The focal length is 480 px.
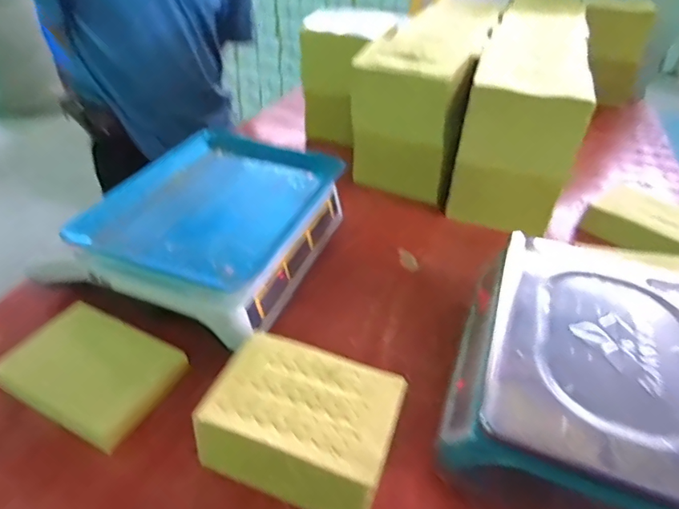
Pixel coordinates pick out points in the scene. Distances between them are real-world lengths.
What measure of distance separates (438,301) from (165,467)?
38.8 cm

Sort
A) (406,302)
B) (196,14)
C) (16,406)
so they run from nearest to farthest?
(16,406)
(406,302)
(196,14)

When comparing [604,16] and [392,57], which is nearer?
[392,57]

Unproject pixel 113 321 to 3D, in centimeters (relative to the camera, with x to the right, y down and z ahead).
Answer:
(-25.6, 7.6, 52.7)

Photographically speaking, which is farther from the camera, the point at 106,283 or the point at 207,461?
the point at 106,283

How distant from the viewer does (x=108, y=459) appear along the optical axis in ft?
1.45

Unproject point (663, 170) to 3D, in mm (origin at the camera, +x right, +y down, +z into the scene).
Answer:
(652, -169, 988)

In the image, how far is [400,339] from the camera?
1.929 feet

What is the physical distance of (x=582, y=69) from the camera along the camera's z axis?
740 mm

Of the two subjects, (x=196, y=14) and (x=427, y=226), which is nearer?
(x=427, y=226)

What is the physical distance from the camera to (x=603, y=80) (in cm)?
119.3

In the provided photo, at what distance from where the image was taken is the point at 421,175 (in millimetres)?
851

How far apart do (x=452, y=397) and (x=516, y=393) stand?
3.32 inches

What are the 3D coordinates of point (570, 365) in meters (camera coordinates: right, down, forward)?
(0.212, 0.103, 0.444)

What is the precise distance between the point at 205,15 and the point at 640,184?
0.96 meters

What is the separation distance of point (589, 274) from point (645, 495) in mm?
244

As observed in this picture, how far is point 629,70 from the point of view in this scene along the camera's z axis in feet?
3.81

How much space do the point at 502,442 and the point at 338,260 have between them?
361 millimetres

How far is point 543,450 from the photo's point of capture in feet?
1.24

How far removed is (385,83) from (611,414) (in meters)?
0.60

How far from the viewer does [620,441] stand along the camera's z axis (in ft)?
1.26

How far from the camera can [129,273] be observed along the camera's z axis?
50.4 cm

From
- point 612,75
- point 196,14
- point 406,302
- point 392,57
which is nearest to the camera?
point 406,302
